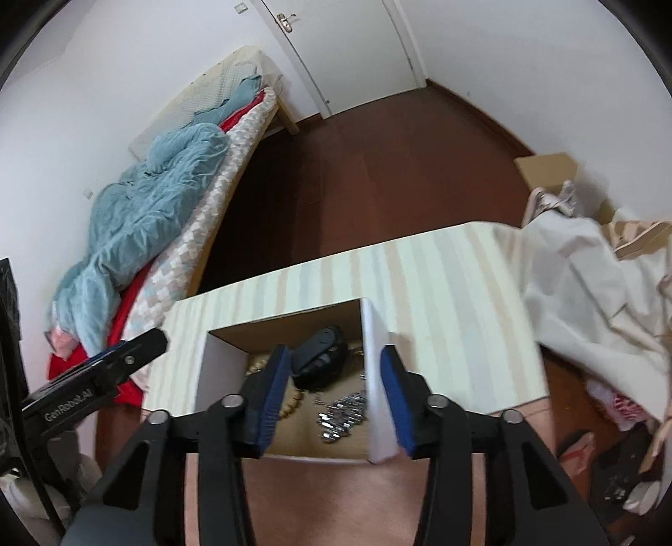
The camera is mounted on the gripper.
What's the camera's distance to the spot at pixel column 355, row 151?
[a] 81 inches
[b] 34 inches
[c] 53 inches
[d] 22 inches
c
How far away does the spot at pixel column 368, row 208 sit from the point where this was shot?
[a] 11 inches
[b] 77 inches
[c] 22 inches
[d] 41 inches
d
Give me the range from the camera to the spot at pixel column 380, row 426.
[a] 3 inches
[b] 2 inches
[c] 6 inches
c
